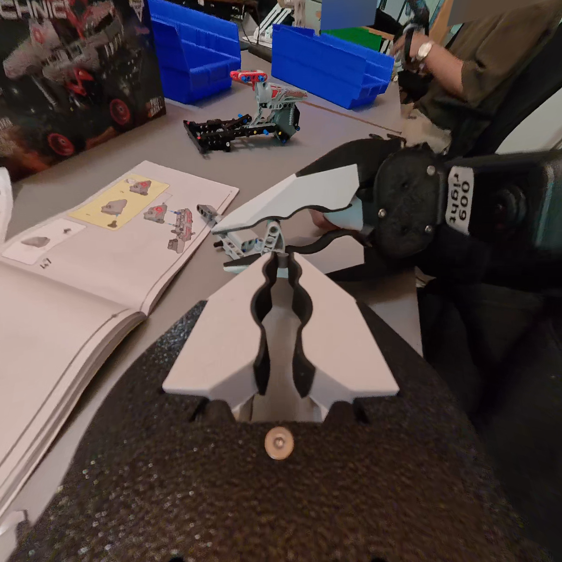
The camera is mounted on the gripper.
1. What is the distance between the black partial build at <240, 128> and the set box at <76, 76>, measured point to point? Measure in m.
approx. 0.192 metres
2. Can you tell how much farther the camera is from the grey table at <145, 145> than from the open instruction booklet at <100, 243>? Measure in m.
approx. 0.120 metres
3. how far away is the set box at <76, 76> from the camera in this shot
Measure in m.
approx. 0.255 metres
